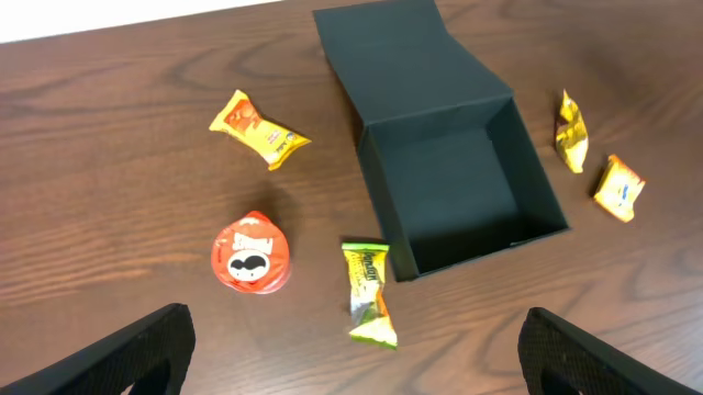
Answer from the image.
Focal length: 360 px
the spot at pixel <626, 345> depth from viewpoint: 46.2 centimetres
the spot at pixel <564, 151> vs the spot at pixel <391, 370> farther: the spot at pixel <564, 151>
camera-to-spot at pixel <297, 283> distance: 43.4 centimetres
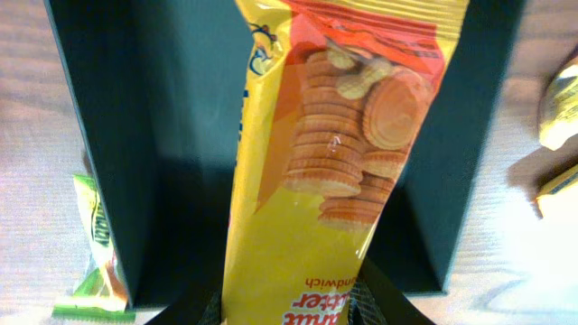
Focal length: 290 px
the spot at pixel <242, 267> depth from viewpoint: 7.3 centimetres
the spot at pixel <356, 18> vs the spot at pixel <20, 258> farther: the spot at pixel <20, 258>
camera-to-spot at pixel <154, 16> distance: 18.2 centimetres
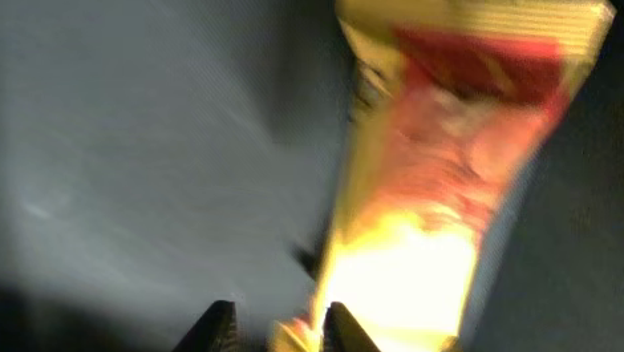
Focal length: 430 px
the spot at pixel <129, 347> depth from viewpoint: 15.2 centimetres
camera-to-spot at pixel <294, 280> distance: 15.0 centimetres
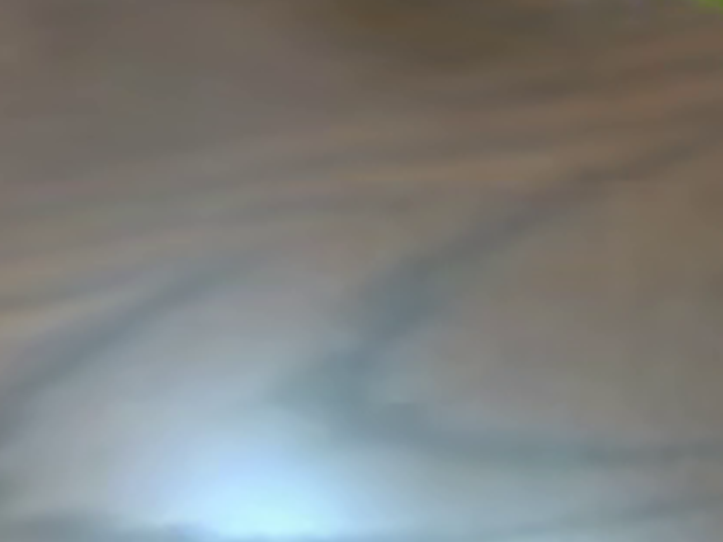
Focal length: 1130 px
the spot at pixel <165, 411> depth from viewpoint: 25.8 centimetres
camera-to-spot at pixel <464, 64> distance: 24.5 centimetres
